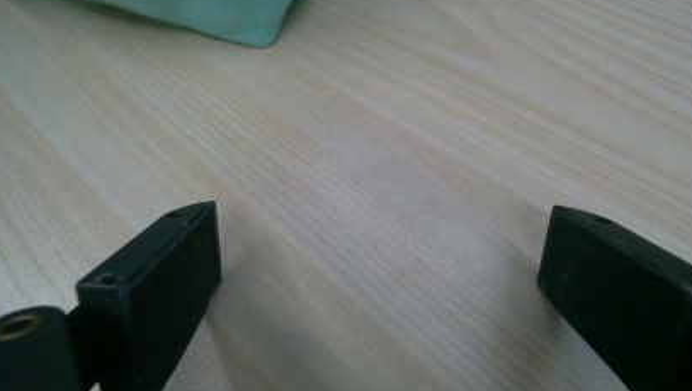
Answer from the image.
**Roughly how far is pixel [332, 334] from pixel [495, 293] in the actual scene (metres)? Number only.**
0.044

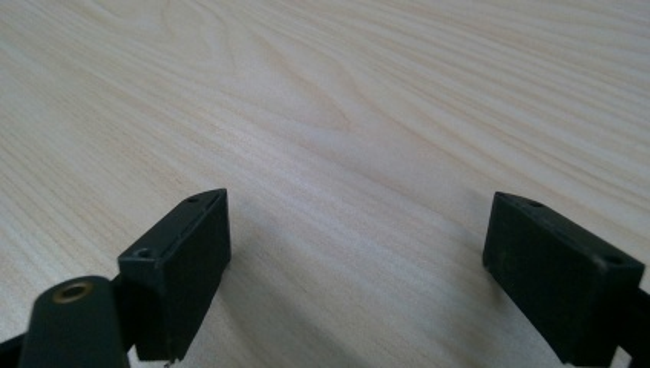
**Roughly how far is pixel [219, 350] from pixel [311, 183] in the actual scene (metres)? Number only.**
0.057

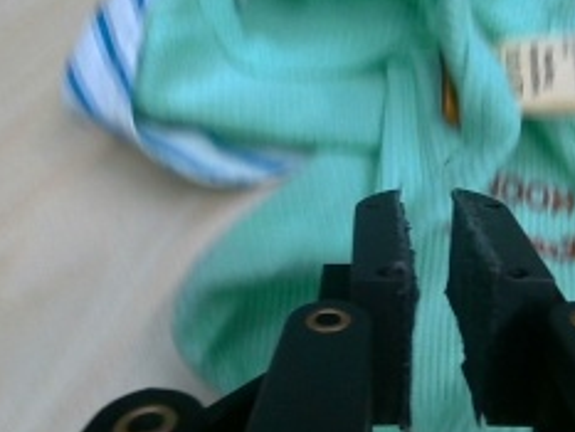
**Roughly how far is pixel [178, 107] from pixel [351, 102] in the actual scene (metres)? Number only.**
0.050

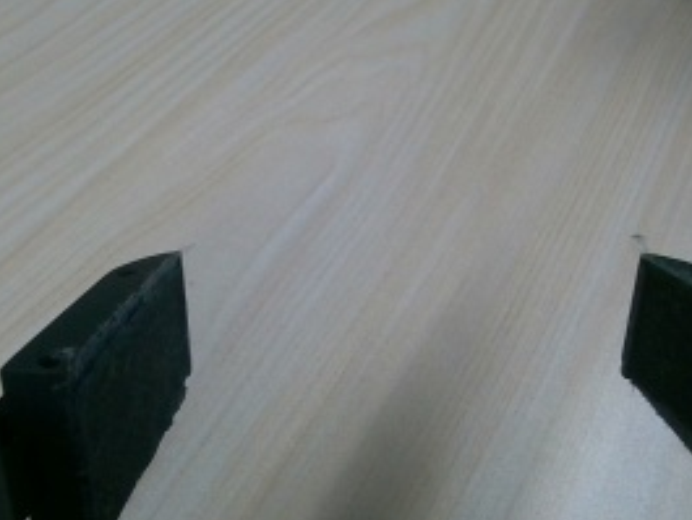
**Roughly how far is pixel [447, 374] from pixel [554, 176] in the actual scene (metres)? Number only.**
0.082

